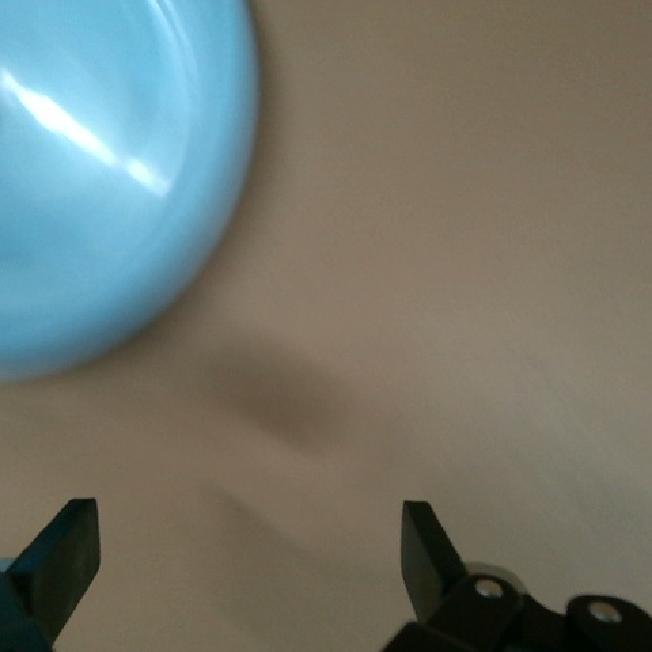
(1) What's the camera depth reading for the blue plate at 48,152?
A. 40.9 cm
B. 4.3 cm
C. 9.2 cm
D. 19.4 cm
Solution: D
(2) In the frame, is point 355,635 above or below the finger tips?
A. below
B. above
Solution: A
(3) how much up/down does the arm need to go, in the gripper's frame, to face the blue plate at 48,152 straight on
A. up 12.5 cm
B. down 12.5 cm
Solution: A
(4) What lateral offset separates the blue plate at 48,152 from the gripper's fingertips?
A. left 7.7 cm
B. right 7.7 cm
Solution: A
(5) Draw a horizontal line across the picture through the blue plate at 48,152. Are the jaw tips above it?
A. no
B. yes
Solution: A
